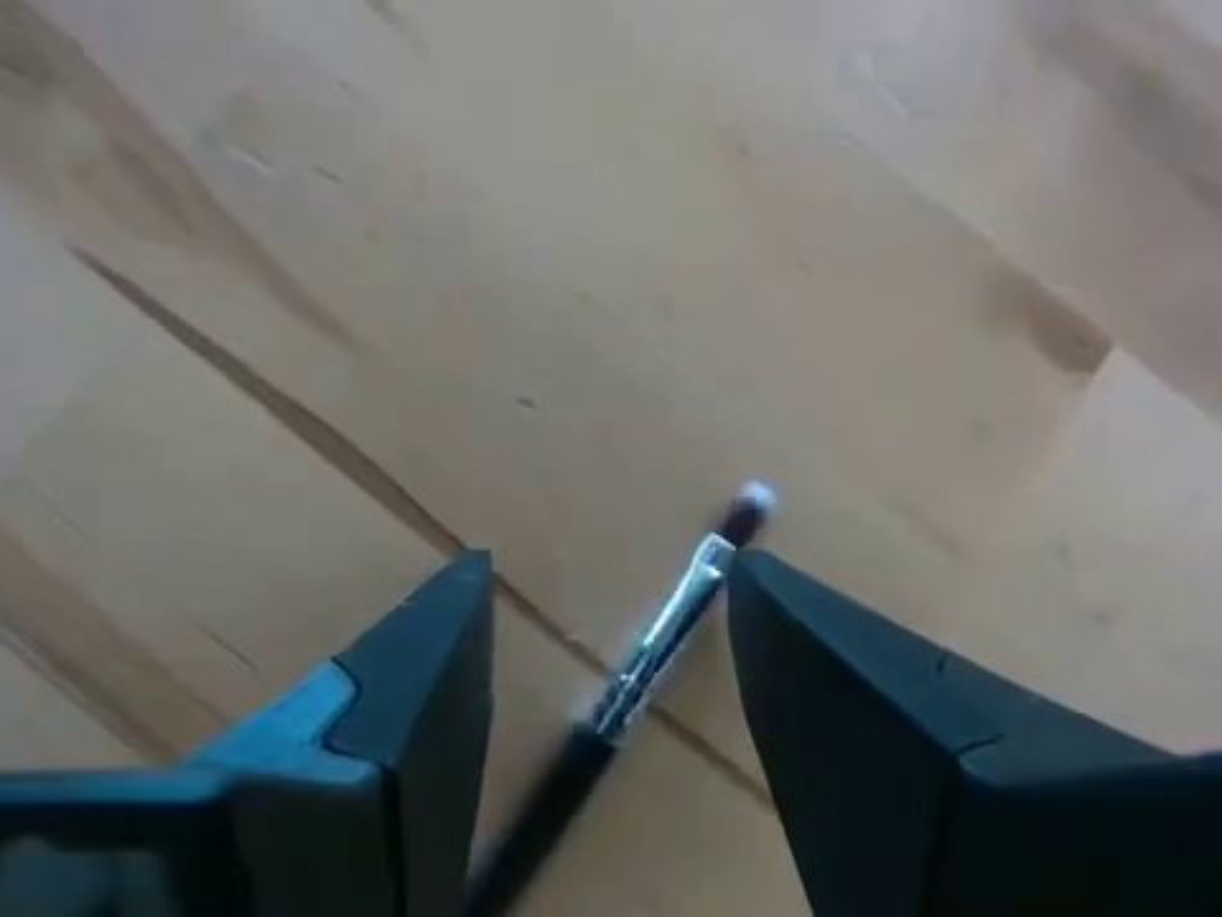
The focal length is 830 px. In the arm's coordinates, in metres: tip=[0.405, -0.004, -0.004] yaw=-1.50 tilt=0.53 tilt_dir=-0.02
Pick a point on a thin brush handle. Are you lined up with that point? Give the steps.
Thin brush handle: pixel (584, 760)
Going straight down, the gripper lands at: (625, 591)
Gap right in the image ≈ -0.006 m
Gap up in the image ≈ -0.022 m
Image right, in the arm's axes = (cos(yaw), sin(yaw)) = (cos(-1.50), sin(-1.50)) = (0.071, -0.997)
Image up, in the arm's axes = (-sin(yaw), cos(yaw)) = (0.997, 0.071)
Move = gap right * image right + gap up * image up = -0.006 * (0.071, -0.997) + (-0.022) * (0.997, 0.071) = (-0.022, 0.004) m
Goal = tip + move = (0.405, -0.004) + (-0.022, 0.004) = (0.383, 0.000) m
Distance to move = sqrt((-0.022)^2 + 0.004^2) = 0.022 m
Lined up (within 0.02 m)? 0.022 >= 0.02, so no
